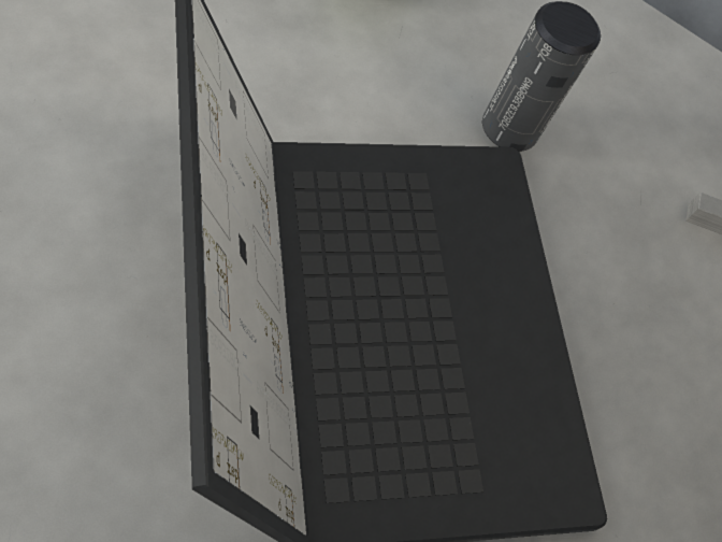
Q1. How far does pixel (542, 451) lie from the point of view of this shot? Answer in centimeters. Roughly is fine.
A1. Around 65 centimetres.

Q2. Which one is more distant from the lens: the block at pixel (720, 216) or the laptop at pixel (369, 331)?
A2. That's the block.

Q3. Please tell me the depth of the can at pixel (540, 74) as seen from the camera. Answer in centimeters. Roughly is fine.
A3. Estimated at 70 centimetres.

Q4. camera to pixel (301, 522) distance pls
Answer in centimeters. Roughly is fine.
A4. Around 58 centimetres.

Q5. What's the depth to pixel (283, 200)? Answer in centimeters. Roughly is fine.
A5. Depth: 71 centimetres.

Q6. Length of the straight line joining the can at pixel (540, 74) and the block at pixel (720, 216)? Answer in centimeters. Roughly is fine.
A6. Just about 21 centimetres.

